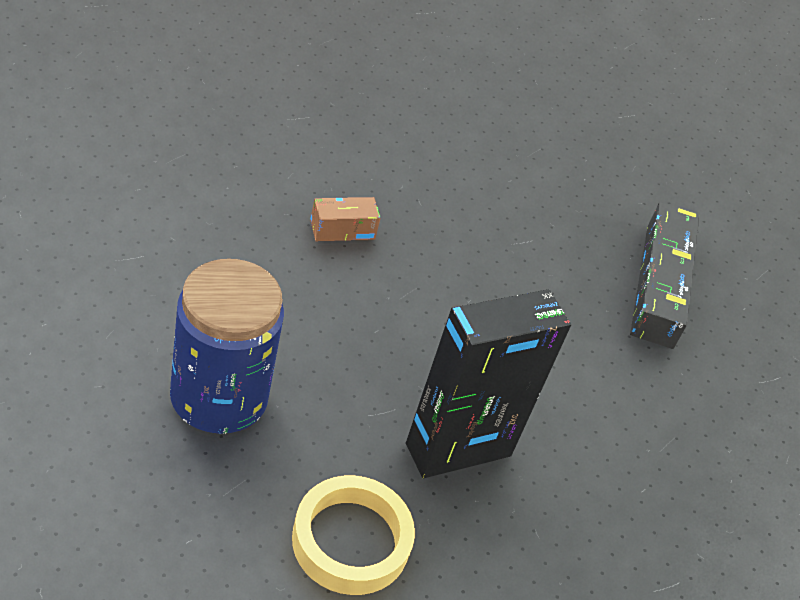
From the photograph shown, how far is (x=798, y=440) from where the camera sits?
118.5cm

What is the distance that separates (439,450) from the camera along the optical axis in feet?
3.405

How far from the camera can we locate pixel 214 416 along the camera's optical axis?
3.382 feet

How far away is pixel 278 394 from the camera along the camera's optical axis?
1.098 meters

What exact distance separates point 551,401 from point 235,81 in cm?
54.3

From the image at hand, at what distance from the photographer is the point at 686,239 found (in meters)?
1.296

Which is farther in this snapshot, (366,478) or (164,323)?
(164,323)

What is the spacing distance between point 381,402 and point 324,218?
21.5 centimetres

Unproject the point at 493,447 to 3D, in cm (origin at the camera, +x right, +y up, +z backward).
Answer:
(8.4, -13.3, -107.4)

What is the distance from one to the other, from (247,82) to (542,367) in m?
0.584

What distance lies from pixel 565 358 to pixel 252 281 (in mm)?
363

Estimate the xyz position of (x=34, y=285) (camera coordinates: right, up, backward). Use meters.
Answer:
(-0.347, 0.014, -1.128)

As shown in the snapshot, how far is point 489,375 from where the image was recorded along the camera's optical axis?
3.197 ft

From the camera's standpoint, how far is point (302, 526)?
982 mm

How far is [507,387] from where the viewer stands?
3.285ft

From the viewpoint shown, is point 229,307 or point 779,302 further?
point 779,302

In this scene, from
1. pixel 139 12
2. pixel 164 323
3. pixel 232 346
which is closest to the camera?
pixel 232 346
